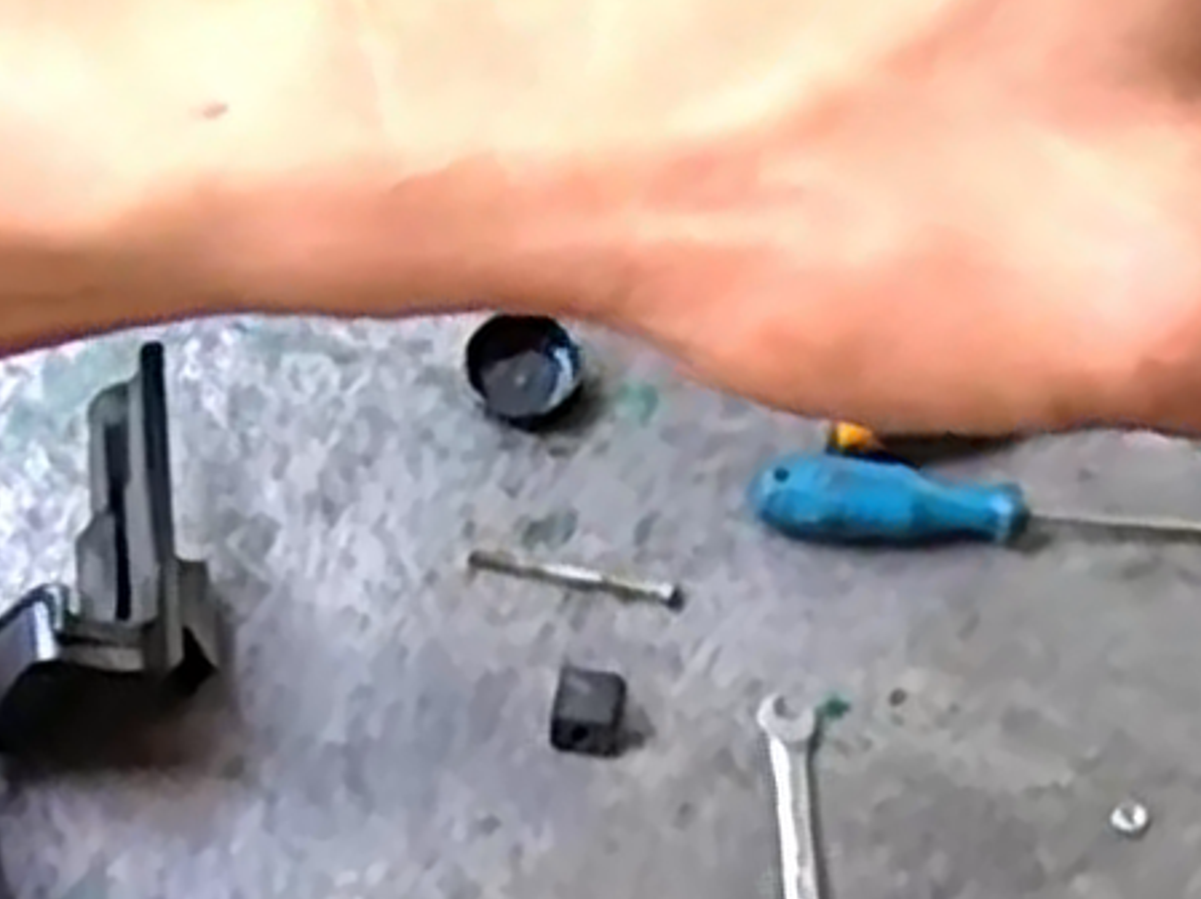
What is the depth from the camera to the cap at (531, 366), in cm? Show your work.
Opposite edges: (464, 372), (584, 372)
Actual span parallel to the image plane: about 4.6 cm
Span in pixels = 584 - 464 = 120 px
Focal length: about 2000 px
Distance from the camera = focal length * actual span / span in pixels = 2000 * 4.6 / 120 = 76.7 cm
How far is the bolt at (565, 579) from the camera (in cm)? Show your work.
Opposite edges: (467, 556), (684, 597)
Actual span parallel to the image plane: about 8.2 cm
Span in pixels = sqrt((684 - 467)^2 + (597 - 556)^2) = 221 px
Distance from the camera = focal length * actual span / span in pixels = 2000 * 8.2 / 221 = 74.2 cm
